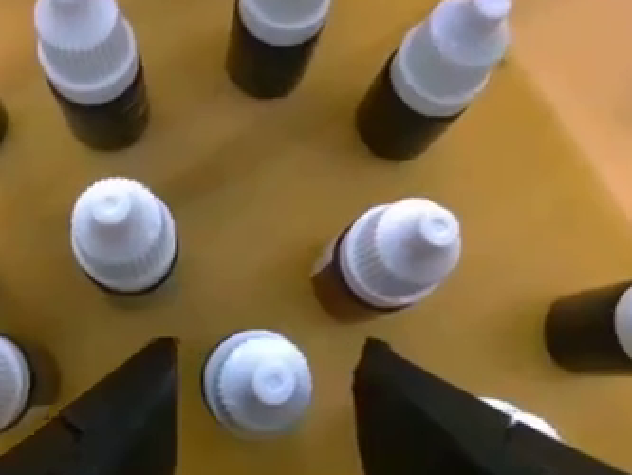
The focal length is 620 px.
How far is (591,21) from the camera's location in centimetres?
17.5

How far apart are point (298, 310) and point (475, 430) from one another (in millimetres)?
66

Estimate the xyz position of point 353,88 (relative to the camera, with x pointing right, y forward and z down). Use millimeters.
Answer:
(8, 154, -36)

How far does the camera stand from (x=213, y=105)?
0.15 metres

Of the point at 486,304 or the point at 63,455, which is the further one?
the point at 486,304

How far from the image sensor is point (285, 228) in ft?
0.47

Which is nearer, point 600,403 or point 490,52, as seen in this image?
point 490,52

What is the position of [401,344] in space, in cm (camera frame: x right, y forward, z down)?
(1.8, 14.1, 2.4)

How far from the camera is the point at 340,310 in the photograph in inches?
5.18

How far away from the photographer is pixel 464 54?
113mm

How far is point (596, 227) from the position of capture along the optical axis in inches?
6.22

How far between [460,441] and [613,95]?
12.9 cm

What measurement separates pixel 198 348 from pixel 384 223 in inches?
2.12

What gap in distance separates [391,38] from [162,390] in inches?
4.40

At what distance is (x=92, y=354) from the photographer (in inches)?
4.98

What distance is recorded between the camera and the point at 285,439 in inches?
5.14

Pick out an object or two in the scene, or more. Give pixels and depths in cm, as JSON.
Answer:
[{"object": "food coloring bottles", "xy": [122, 230], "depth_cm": 9.0}]

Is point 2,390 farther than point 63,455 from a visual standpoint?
Yes
